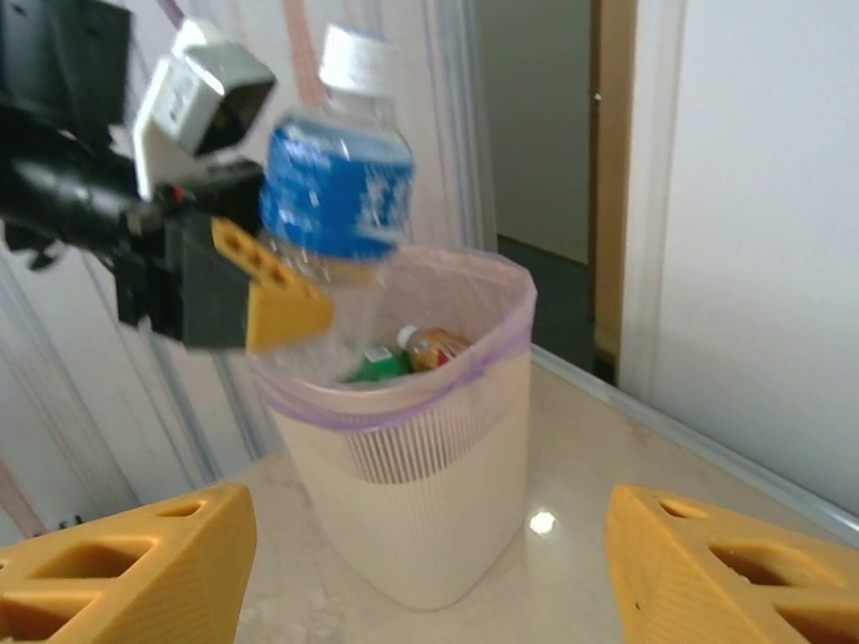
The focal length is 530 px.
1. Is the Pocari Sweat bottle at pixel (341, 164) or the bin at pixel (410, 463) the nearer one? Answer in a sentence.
Between the Pocari Sweat bottle at pixel (341, 164) and the bin at pixel (410, 463), the one that comes first in depth is the Pocari Sweat bottle.
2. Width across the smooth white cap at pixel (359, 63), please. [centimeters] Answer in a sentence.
Measured across, the smooth white cap at pixel (359, 63) comes to 3.0 centimeters.
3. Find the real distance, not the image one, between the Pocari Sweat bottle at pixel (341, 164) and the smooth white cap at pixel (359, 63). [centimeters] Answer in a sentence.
The real-world distance between the Pocari Sweat bottle at pixel (341, 164) and the smooth white cap at pixel (359, 63) is approximately 4.0 centimeters.
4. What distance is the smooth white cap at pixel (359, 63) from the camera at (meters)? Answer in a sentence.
Measured from the camera, the smooth white cap at pixel (359, 63) is 0.209 meters away.
